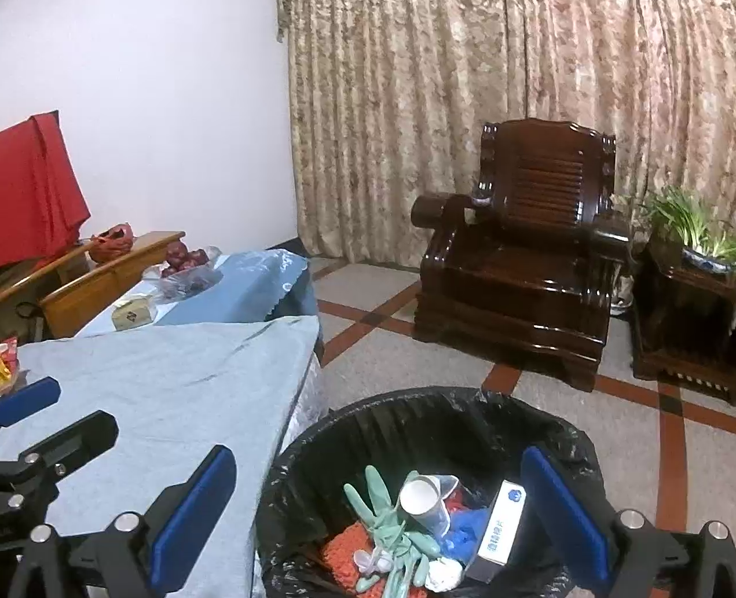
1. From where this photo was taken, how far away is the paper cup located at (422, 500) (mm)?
349 mm.
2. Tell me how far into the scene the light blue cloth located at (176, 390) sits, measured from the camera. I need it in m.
0.536 m.
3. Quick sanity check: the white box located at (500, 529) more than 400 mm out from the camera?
No.
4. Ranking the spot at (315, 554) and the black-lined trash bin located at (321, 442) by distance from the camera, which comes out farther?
The black-lined trash bin located at (321, 442).
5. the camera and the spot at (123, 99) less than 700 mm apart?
No.
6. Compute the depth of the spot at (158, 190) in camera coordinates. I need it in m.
1.833 m.
